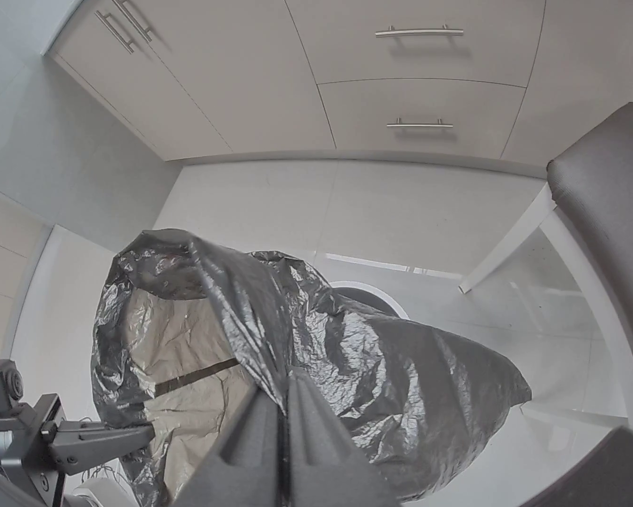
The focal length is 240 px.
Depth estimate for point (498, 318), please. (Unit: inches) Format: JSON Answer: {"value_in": 20.9}
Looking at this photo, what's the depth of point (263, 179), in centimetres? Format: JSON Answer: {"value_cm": 86.8}
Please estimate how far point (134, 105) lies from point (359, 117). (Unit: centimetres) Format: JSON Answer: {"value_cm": 73.9}
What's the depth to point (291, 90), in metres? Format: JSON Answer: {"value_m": 0.514}
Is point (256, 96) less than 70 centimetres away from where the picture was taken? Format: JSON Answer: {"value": true}
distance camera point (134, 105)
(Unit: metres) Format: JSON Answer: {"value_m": 0.602}
